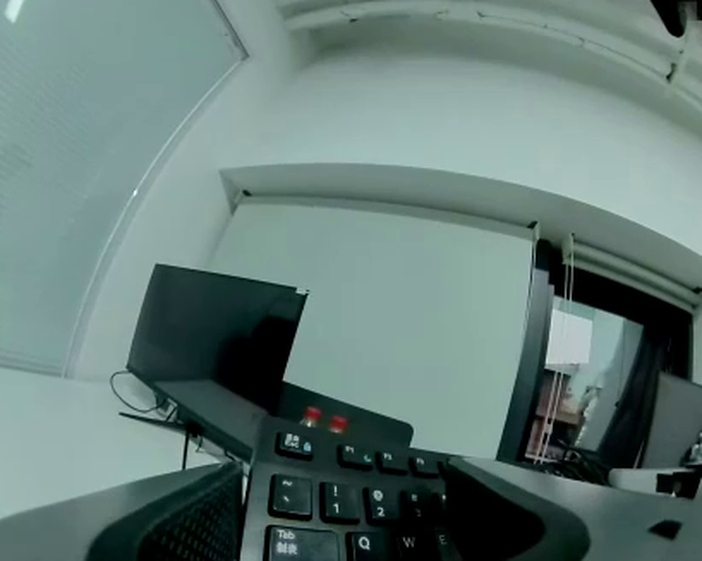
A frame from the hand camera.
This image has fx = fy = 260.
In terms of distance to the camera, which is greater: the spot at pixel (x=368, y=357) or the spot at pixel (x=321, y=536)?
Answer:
the spot at pixel (x=368, y=357)
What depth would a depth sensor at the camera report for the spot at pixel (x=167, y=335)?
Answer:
59.7 cm
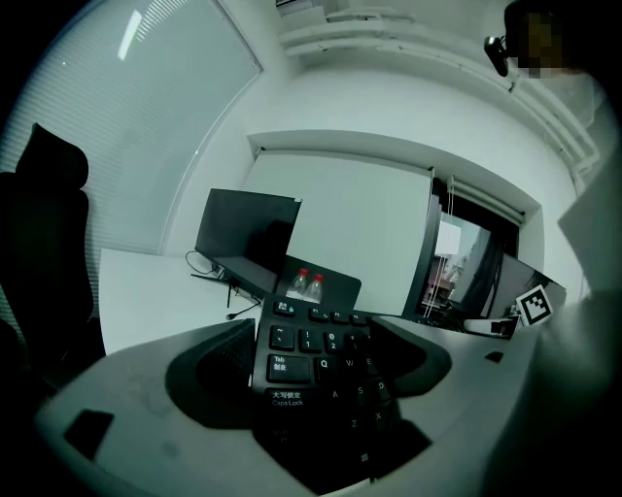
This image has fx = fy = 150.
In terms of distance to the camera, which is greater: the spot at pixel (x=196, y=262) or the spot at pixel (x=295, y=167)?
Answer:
the spot at pixel (x=295, y=167)
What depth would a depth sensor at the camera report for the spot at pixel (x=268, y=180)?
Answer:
95.3 cm
